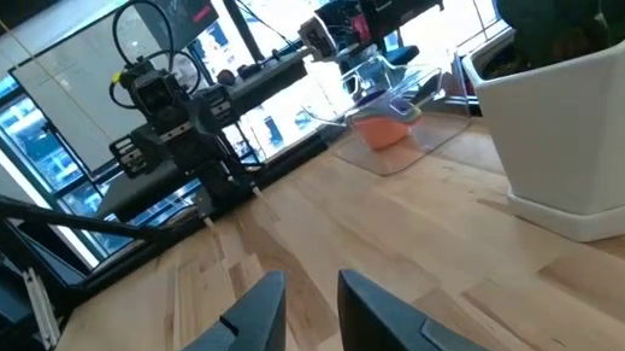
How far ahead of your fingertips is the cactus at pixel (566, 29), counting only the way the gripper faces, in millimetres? 176 millimetres
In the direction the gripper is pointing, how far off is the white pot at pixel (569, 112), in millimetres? 144 millimetres
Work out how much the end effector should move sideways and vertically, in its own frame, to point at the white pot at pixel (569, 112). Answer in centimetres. right 16.4 centimetres, then up 3.4 centimetres
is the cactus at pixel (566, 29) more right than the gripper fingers yep
